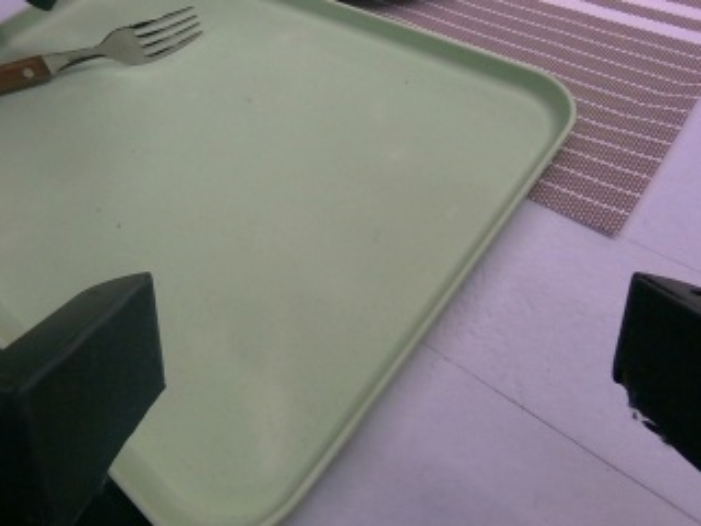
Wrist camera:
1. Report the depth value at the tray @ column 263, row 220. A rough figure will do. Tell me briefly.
Close to 0.23m.
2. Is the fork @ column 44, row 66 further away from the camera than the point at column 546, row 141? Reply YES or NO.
YES
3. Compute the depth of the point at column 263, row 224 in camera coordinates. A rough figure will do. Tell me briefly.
0.23m or so.
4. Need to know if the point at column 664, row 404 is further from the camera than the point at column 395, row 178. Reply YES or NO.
NO
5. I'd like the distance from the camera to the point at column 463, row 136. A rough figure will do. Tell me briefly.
Roughly 0.25m from the viewpoint.
